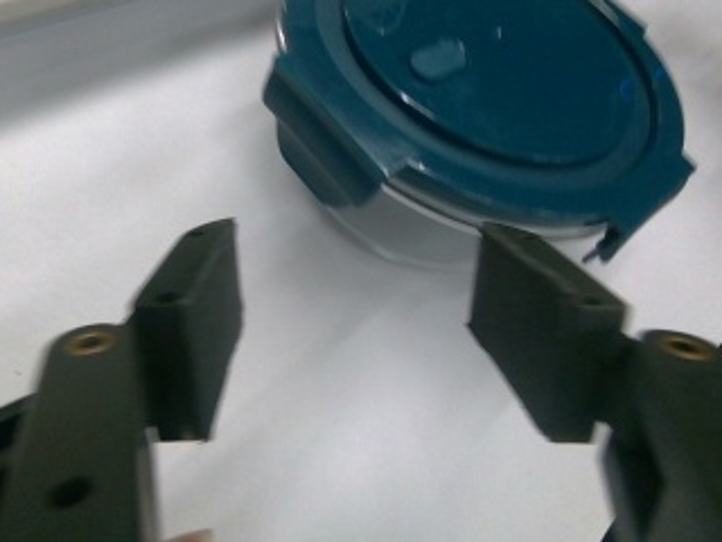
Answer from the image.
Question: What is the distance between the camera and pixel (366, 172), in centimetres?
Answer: approx. 13.2 cm

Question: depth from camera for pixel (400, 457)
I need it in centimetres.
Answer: approx. 16.5 cm

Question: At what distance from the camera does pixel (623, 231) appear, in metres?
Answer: approx. 0.148 m

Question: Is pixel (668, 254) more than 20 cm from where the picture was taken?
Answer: yes

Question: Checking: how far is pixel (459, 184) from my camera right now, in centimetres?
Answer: approx. 13.6 cm

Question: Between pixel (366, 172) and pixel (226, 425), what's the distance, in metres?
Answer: approx. 0.090 m

